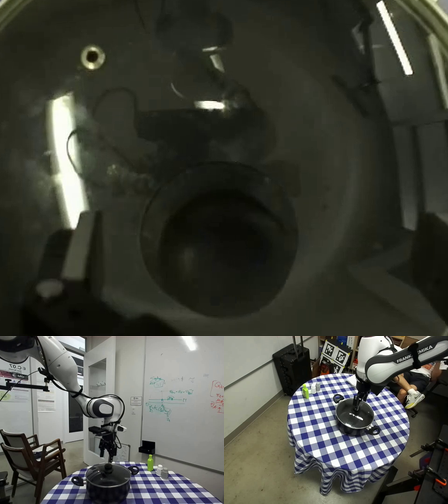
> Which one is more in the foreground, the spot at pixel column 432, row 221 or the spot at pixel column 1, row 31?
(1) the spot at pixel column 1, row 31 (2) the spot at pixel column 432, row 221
2
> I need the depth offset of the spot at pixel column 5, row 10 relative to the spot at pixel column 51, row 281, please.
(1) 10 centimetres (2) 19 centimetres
1
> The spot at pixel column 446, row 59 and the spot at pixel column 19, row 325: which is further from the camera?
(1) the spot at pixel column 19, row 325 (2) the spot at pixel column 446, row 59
2
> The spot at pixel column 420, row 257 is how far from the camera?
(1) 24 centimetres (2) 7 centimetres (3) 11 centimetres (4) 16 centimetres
4
